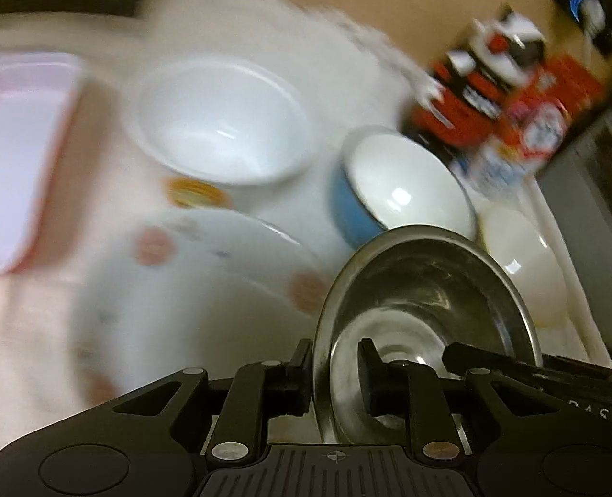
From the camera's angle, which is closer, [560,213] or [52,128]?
[52,128]

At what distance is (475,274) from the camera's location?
0.596ft

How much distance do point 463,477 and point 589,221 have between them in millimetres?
563

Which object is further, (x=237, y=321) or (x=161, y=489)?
(x=237, y=321)

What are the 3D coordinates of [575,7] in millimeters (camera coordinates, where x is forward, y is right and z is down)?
(300, 356, -340)

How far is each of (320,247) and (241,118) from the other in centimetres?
14.2

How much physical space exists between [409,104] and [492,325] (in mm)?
394

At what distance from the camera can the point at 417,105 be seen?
43.4cm

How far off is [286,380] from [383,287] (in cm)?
9.9

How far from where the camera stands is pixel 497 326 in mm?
182

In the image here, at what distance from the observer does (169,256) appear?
236 millimetres

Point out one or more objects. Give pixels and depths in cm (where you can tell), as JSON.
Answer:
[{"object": "round stainless-steel bowl", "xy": [423, 290], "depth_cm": 19.2}, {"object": "flowered white plate", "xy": [219, 280], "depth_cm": 25.2}, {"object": "blue white-lined bowl", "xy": [396, 189], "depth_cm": 35.0}, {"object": "cloth-covered counter", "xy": [14, 328]}]

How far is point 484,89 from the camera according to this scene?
35.7cm

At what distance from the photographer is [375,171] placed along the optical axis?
1.107 feet

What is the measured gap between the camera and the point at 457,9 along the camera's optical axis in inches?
14.75

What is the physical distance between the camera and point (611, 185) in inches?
15.53

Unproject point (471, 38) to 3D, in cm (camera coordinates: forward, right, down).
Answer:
(34.5, 19.2, -25.6)

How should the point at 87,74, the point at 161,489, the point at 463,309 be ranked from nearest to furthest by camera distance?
1. the point at 161,489
2. the point at 463,309
3. the point at 87,74
